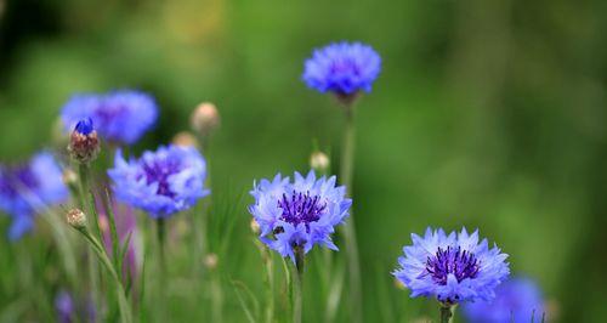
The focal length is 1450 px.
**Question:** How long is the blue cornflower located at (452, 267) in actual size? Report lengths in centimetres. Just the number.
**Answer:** 4

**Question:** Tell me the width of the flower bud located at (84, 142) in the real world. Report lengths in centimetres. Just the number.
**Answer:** 1

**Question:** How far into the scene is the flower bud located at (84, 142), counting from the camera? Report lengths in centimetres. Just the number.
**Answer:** 56

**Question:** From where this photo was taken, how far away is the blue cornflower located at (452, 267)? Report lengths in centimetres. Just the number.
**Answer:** 51

